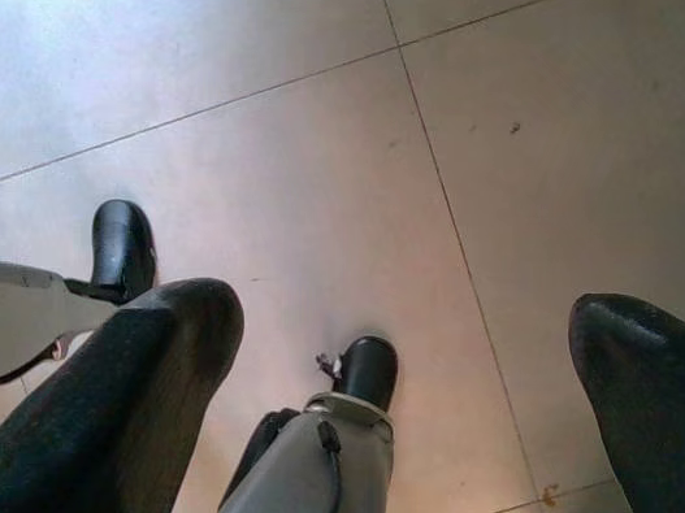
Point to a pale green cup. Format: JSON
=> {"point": null}
